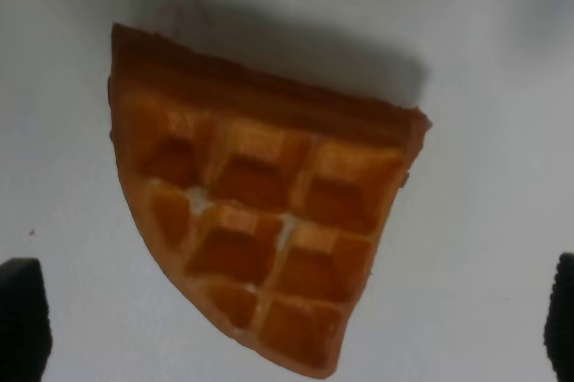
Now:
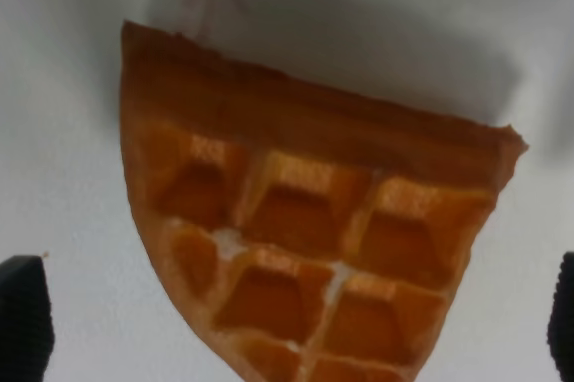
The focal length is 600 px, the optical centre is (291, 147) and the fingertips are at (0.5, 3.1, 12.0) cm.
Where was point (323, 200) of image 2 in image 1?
[274, 168]
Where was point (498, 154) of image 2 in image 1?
[409, 128]
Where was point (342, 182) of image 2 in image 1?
[288, 151]
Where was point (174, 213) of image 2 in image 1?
[154, 175]
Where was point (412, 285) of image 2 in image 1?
[345, 232]
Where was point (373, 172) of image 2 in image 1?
[311, 137]
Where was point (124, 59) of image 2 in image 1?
[114, 53]
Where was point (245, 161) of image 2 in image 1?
[211, 131]
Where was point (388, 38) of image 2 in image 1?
[323, 43]
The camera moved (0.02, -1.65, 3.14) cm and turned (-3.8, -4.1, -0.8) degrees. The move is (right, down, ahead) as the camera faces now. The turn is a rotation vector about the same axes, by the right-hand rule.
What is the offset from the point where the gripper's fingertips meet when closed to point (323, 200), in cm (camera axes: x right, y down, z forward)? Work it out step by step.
In image 1: (274, 168)
Lens distortion: small
Corrected for the turn = (274, 168) rotated by (3.8, 4.1, 0.8) degrees = (317, 128)
Shift in y = 128 - 200 = -72 px
Pixels from centre = 128 - 147 = -19 px
Depth = (focal length · move down - pixels from centre · move ahead) / shift = (600 · (-1.65) - (-19) · 3.14) / (-72) = (-990 - (-59.66)) / (-72) = -930.34 / (-72) = 12.9 cm
Right of the camera = (x - centre x) · depth / focal length = (323 - 291) · 12.9 / 600 = 0.7 cm
Down from the camera = (y - centre y) · depth / focal length = (200 - 147) · 12.9 / 600 = 1.1 cm
From the fingertips = (right, down, depth) - fingertips = (0.7, 1.1, 12.9) - (0.5, 3.1, 12.0) = (0.2, -2.0, 0.9) cm
Would closing now pinch that exact spot? no
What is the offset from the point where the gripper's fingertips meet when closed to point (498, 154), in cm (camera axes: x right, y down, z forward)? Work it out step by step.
In image 1: (409, 128)
Lens distortion: small
Corrected for the turn = (409, 128) rotated by (3.8, 4.1, 0.8) degrees = (455, 89)
Shift in y = 89 - 154 = -65 px
Pixels from centre = 89 - 147 = -58 px
Depth = (focal length · move down - pixels from centre · move ahead) / shift = (600 · (-1.65) - (-58) · 3.14) / (-65) = (-990 - (-182.12)) / (-65) = -807.88 / (-65) = 12.4 cm
Right of the camera = (x - centre x) · depth / focal length = (498 - 291) · 12.4 / 600 = 4.3 cm
Down from the camera = (y - centre y) · depth / focal length = (154 - 147) · 12.4 / 600 = 0.1 cm
From the fingertips = (right, down, depth) - fingertips = (4.3, 0.1, 12.4) - (0.5, 3.1, 12.0) = (3.8, -3.0, 0.4) cm
Would closing now pinch that exact spot? no
